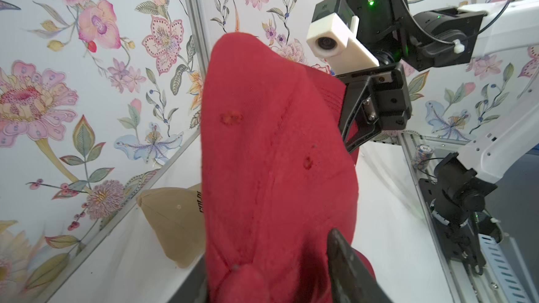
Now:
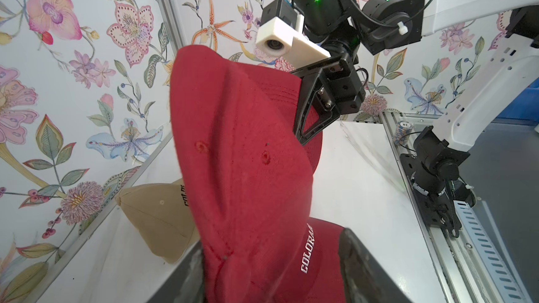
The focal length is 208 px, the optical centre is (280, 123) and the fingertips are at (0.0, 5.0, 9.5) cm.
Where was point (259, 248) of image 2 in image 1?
[284, 264]
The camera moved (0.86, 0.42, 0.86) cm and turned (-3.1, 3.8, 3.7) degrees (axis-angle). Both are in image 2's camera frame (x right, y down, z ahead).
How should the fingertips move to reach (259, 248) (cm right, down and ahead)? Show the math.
Match in image 1: (284, 264)
Lens distortion: small
Without the rotation = (284, 264) rotated by (3.1, -3.8, -3.7) degrees = (279, 248)
Parallax in x = 279 - 259 = 20 px
Pixels from centre = 279 - 280 = -1 px
Depth = (focal length * move right - pixels from centre * move ahead) / parallax = (208 * 0.86 - (-1) * 0.86) / 20 = (178.88 - (-0.86)) / 20 = 179.74 / 20 = 9.0 cm
Right of the camera ~ -0.9 cm
Down from the camera ~ 5.1 cm
Offset = (right, down, depth) - fingertips = (-0.9, 5.1, 9.0) - (0.0, 5.0, 9.5) = (-0.9, 0.1, -0.5) cm
Between the fingers? yes
